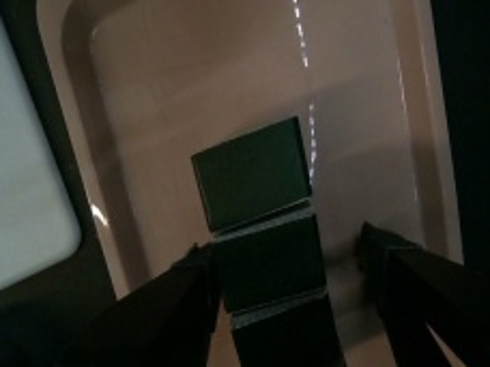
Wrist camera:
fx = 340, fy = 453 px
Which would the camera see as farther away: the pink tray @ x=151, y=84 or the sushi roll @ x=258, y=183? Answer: the pink tray
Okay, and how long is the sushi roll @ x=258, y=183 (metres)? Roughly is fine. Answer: 0.04 metres
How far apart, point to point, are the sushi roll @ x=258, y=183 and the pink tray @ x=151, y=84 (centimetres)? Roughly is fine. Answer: 6 centimetres
